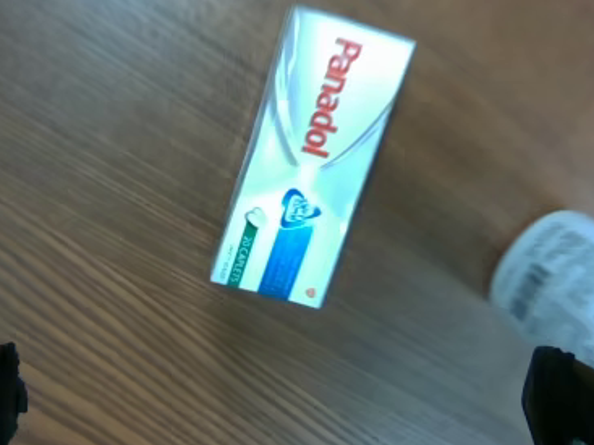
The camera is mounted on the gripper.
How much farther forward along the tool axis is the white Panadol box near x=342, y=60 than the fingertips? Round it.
Approx. 14 cm
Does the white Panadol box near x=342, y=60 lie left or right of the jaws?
Right
